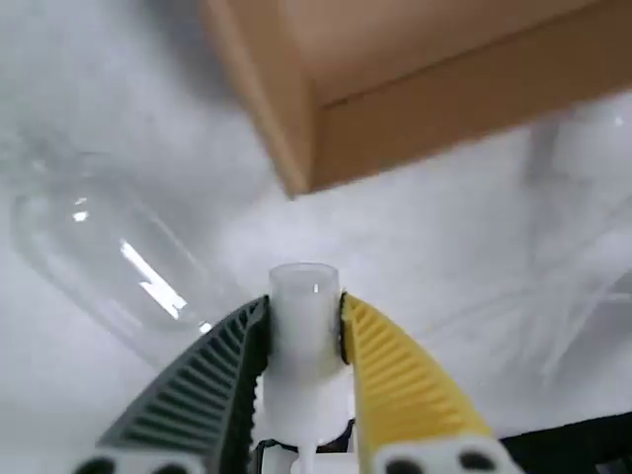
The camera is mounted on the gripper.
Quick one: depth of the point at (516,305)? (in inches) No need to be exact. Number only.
8
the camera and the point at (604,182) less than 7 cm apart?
nope
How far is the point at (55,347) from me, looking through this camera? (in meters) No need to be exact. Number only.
0.21
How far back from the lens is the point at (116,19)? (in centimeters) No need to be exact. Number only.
14
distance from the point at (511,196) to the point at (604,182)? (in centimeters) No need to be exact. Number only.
4
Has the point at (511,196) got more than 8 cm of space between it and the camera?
yep
